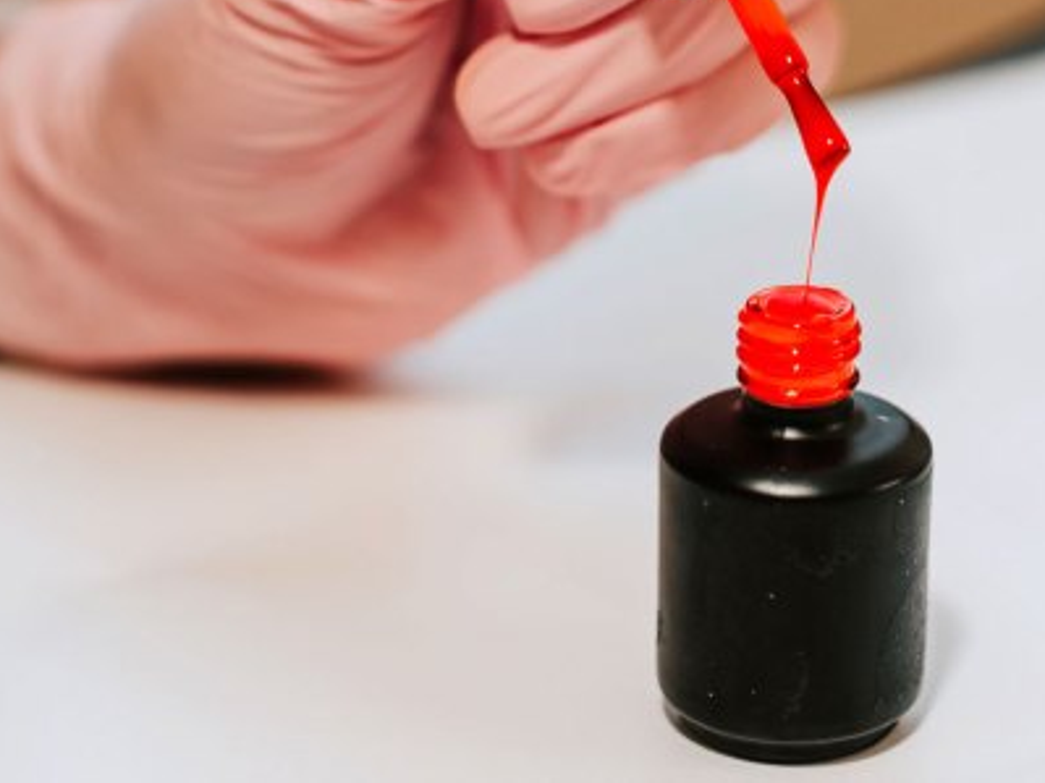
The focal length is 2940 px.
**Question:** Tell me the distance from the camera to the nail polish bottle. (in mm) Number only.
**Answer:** 276

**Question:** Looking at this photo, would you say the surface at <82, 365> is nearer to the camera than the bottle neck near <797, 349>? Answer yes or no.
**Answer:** No.

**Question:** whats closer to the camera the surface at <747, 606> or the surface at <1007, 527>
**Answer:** surface at <747, 606>

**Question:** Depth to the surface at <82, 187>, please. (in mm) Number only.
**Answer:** 369

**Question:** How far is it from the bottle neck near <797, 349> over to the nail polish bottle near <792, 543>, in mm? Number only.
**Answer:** 18

